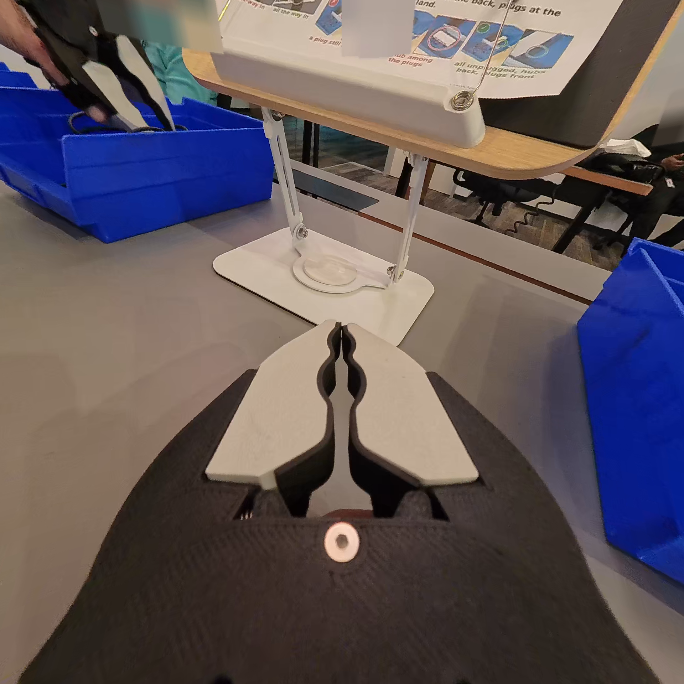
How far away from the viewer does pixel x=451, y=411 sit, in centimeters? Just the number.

8.1

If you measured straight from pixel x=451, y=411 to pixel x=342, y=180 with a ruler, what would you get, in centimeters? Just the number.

68.2

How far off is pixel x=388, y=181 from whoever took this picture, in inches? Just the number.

146.9

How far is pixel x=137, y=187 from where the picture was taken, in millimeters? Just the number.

308

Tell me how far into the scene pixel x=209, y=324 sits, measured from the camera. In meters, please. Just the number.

0.252

